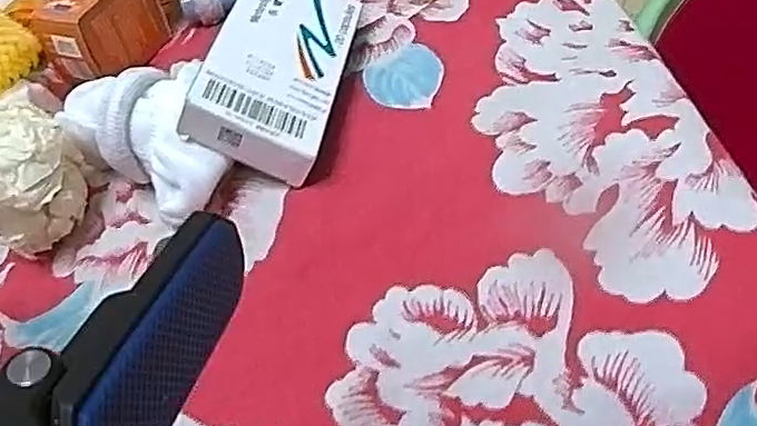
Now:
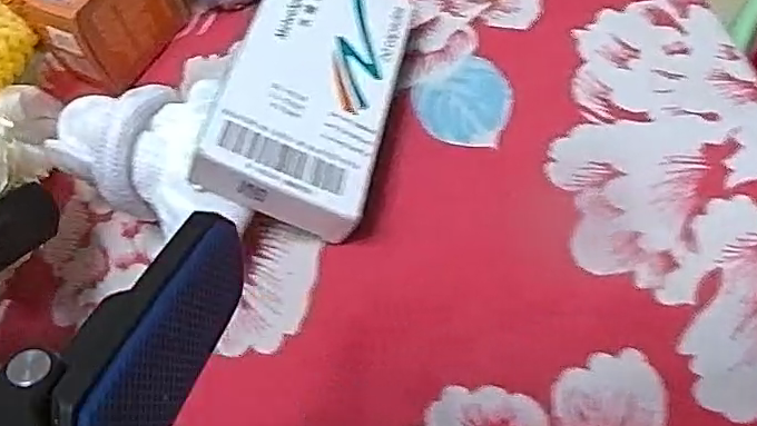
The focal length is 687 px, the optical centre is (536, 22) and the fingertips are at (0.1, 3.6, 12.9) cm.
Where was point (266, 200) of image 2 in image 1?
[241, 145]
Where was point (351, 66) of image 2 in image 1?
[310, 45]
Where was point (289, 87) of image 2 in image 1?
[261, 58]
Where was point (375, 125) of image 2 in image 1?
[330, 91]
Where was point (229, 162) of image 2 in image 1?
[212, 110]
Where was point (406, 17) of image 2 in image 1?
[357, 12]
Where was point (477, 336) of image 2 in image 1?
[414, 248]
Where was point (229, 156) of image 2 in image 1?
[212, 105]
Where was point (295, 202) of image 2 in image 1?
[264, 144]
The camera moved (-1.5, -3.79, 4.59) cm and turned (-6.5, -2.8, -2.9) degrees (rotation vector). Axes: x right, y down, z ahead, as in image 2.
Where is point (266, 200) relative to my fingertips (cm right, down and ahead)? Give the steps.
Match in image 1: (241, 145)
Lens distortion: noticeable, but triangulation still works here
Without the rotation = (241, 145) rotated by (6.5, 2.8, 2.9) degrees = (280, 51)
Shift in y = 51 - 200 = -149 px
Pixels from centre = 51 - 22 = 29 px
Depth = (focal length × move down - pixels from centre × move ahead) / shift = (687 × (-3.79) - 29 × 4.59) / (-149) = (-2603.73 - 133.11) / (-149) = -2736.84 / (-149) = 18.4 cm
Right of the camera ≈ -7.8 cm
Down from the camera ≈ 5.2 cm
From the fingertips = (right, down, depth) - fingertips = (-7.8, 5.2, 18.4) - (0.1, 3.6, 12.9) = (-7.9, 1.6, 5.5) cm
Between the fingers? no
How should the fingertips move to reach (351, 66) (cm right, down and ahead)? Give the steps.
Match in image 1: (310, 45)
Lens distortion: small
Without the rotation = (310, 45) rotated by (6.5, 2.8, 2.9) degrees = (347, -43)
Shift in y = -43 - 66 = -109 px
Pixels from centre = -43 - 22 = -65 px
Depth = (focal length × move down - pixels from centre × move ahead) / shift = (687 × (-3.79) - (-65) × 4.59) / (-109) = (-2603.73 - (-298.35)) / (-109) = -2305.38 / (-109) = 21.2 cm
Right of the camera ≈ -5.9 cm
Down from the camera ≈ 1.4 cm
From the fingertips = (right, down, depth) - fingertips = (-5.9, 1.4, 21.2) - (0.1, 3.6, 12.9) = (-6.0, -2.2, 8.3) cm
Between the fingers? no
